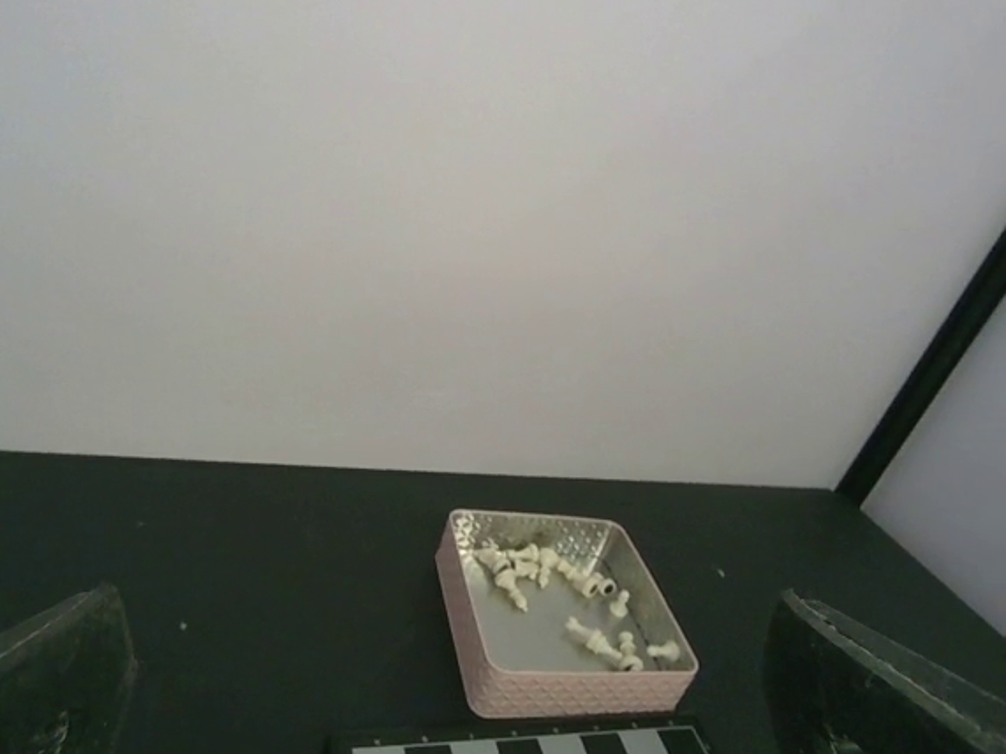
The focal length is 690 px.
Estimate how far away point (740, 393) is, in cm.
82.5
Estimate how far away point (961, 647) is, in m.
0.695
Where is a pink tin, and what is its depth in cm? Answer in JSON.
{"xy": [561, 682], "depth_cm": 48.1}
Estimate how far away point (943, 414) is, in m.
0.860
